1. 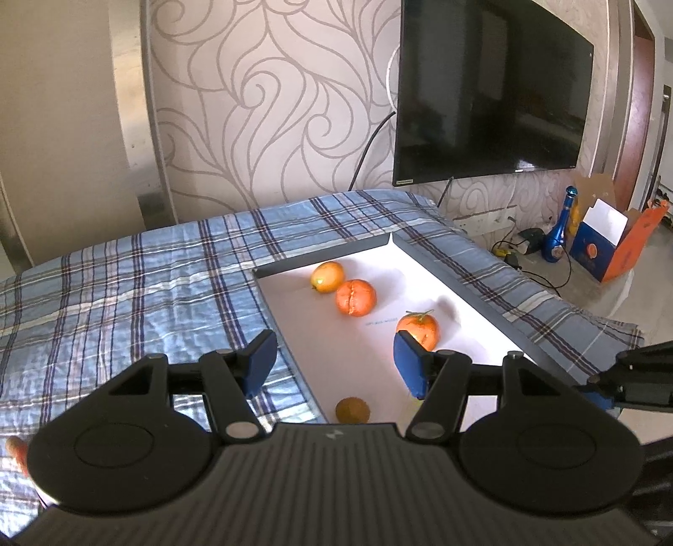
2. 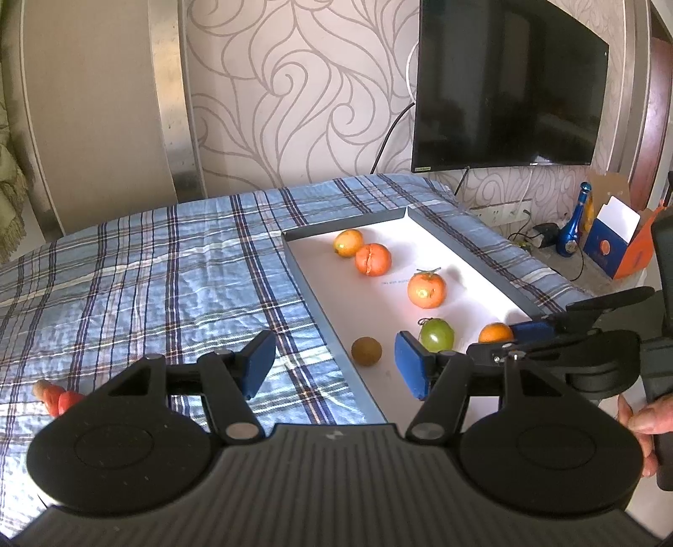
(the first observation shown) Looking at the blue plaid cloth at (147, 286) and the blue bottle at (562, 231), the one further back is the blue bottle.
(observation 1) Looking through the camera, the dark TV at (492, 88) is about 60.3 centimeters away.
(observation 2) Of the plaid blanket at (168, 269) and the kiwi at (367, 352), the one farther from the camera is the plaid blanket.
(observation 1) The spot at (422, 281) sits 33.5 centimeters from the camera.
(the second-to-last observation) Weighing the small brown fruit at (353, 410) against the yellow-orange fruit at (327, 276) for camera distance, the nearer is the small brown fruit.
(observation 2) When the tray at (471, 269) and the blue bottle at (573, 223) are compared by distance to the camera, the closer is the tray.
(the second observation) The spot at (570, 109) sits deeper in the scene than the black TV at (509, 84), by 11.6 centimeters.
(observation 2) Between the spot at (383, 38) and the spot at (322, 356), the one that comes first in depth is the spot at (322, 356).
